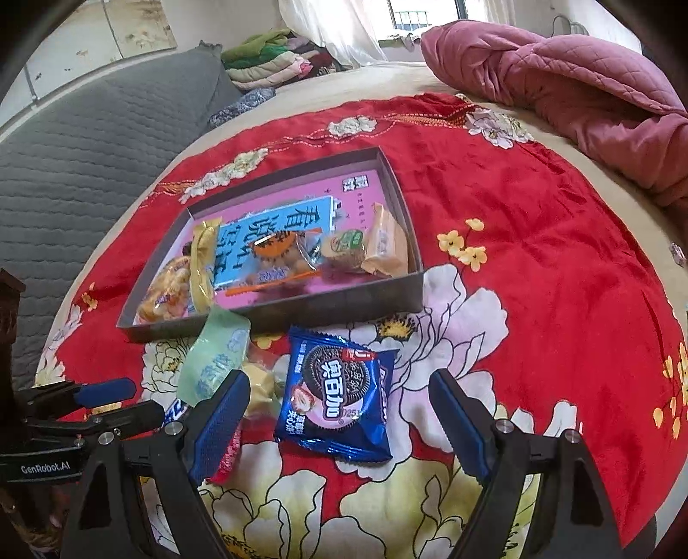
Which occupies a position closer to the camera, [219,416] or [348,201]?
[219,416]

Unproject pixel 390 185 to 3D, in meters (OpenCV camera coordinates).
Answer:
(0.051, -0.119, 0.251)

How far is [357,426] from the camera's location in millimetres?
122

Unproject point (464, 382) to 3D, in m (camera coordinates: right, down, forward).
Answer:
(0.071, 0.047, 0.135)

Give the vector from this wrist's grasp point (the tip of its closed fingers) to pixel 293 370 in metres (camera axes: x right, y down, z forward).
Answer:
(-0.029, 0.004, 0.018)

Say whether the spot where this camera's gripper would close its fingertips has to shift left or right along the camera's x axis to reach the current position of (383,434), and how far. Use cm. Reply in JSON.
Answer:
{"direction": "right", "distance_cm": 2.1}

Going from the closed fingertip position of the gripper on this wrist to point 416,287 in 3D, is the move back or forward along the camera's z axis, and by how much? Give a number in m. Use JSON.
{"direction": "forward", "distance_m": 0.033}

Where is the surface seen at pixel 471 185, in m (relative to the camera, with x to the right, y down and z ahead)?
(0.139, -0.123, 0.238)

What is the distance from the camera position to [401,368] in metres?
0.156

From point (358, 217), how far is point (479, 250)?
121 mm

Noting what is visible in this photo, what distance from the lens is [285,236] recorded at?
0.195 meters

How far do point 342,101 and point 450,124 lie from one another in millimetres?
413

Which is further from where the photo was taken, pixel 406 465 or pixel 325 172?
pixel 325 172

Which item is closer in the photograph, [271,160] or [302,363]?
[302,363]

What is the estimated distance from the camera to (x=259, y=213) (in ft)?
1.021

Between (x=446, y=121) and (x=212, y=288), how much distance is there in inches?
18.12

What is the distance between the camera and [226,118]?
945 mm

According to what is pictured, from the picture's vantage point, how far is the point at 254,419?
0.142 meters

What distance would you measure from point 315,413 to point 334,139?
0.434m

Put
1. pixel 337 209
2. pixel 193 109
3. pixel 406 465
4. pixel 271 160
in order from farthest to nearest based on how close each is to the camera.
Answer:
pixel 193 109 → pixel 271 160 → pixel 337 209 → pixel 406 465

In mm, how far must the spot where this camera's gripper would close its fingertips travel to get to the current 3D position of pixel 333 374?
16

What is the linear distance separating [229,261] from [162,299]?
0.085 metres

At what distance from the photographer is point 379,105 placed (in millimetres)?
456

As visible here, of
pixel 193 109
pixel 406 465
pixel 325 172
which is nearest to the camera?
pixel 406 465

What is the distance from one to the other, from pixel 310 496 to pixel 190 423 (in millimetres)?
86

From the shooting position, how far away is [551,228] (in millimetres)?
192

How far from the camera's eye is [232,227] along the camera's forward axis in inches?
12.24
